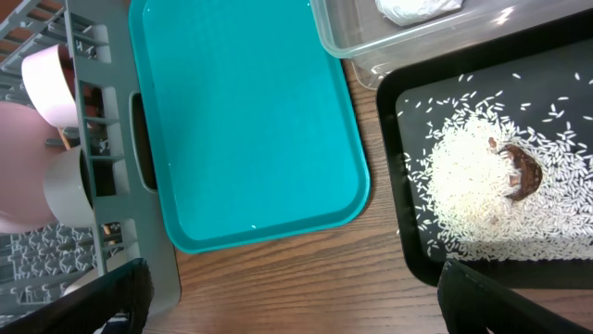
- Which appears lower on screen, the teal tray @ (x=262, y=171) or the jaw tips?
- The jaw tips are lower in the image.
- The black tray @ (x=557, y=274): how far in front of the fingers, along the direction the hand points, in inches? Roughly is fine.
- That'd be 4 inches.
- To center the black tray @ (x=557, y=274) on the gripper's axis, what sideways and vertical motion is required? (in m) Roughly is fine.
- Go 0.20 meters right and 0.10 meters down.
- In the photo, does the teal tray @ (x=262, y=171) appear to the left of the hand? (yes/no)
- yes
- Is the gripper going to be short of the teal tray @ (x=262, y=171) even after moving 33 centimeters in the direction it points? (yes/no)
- no
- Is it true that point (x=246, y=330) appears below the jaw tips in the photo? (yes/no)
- Yes.
